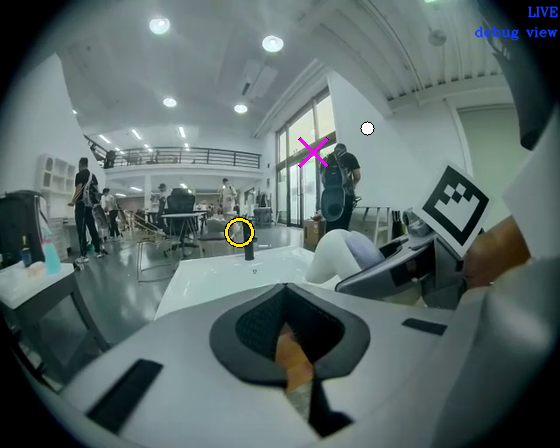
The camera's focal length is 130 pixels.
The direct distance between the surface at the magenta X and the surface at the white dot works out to 6 ft.
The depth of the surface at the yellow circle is 12 ft.
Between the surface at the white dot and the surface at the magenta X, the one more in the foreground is the surface at the white dot.
